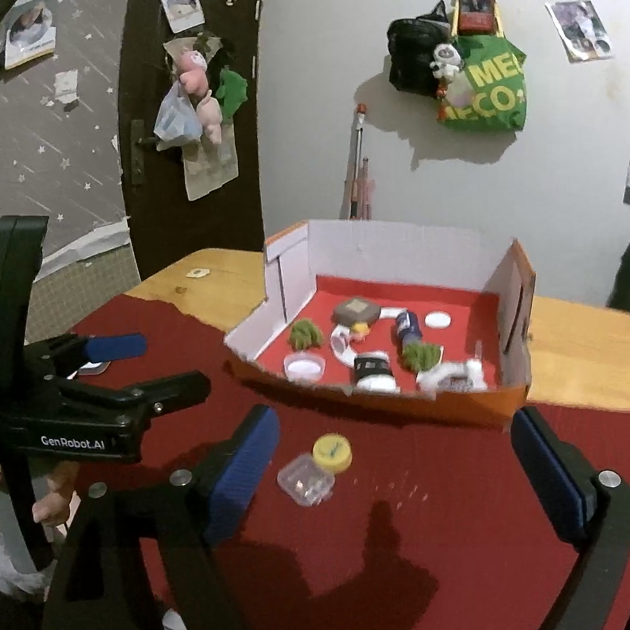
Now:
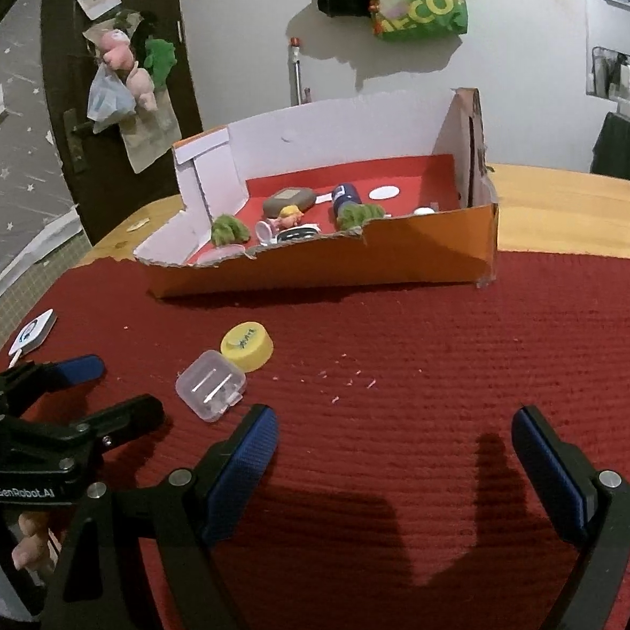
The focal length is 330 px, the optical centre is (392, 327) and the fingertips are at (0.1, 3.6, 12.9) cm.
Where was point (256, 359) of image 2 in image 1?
[341, 466]
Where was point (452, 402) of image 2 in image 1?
[477, 518]
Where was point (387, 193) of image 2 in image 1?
[440, 321]
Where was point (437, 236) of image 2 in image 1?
[484, 403]
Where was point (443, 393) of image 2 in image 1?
[472, 511]
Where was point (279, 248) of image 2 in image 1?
[368, 395]
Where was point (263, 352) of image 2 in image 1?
[346, 462]
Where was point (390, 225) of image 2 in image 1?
[454, 396]
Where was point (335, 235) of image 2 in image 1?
[412, 395]
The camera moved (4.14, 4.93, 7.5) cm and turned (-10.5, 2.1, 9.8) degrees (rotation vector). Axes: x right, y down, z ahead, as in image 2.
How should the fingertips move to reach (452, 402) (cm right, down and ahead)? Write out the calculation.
Same point in image 1: (477, 518)
Lens distortion: too large to triangulate
Depth by eye ≈ 14.4 cm
Right of the camera ≈ 2.7 cm
Down from the camera ≈ 3.4 cm
From the fingertips = (right, down, depth) - fingertips = (2.7, 3.4, 14.4) - (0.1, 3.6, 12.9) = (2.6, -0.2, 1.5) cm
Between the fingers? maybe
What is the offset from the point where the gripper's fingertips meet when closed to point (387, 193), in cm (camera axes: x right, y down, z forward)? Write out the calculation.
Same point in image 1: (440, 321)
Lens distortion: too large to triangulate
Depth by eye ≈ 32.2 cm
Right of the camera ≈ -0.6 cm
Down from the camera ≈ -13.9 cm
From the fingertips = (right, down, depth) - fingertips = (-0.6, -13.9, 32.2) - (0.1, 3.6, 12.9) = (-0.7, -17.5, 19.3) cm
Between the fingers? no
